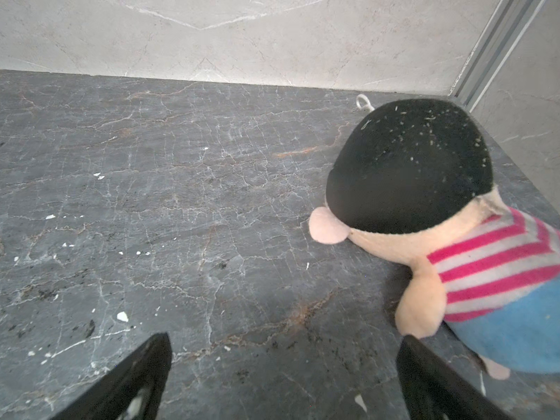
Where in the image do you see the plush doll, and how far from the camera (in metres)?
472,254, 0.128 m

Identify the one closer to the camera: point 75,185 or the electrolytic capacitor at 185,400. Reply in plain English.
I can't find the electrolytic capacitor in this picture.

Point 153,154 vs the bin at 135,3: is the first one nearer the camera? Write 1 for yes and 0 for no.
I can't spot any bin.

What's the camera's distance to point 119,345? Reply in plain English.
The depth of point 119,345 is 0.150 m.

